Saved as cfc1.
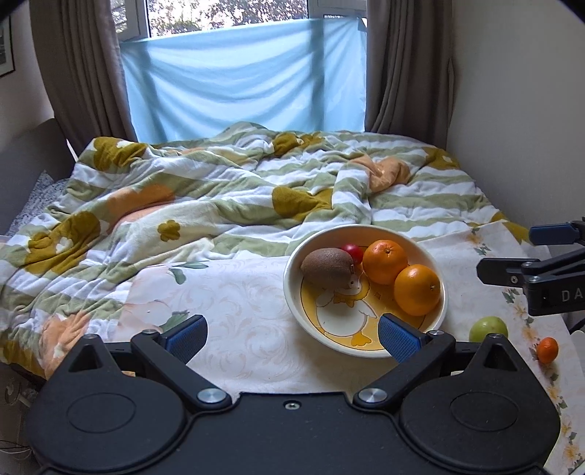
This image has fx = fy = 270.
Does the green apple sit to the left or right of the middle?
Right
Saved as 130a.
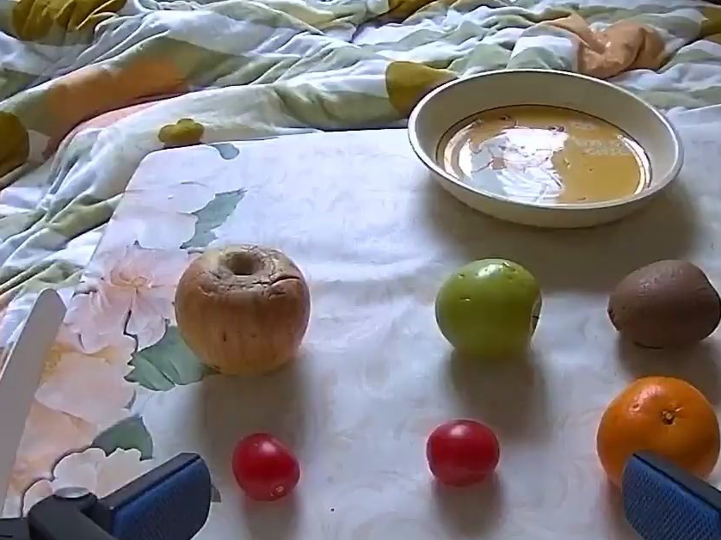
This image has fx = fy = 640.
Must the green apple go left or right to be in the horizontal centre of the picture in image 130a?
Left
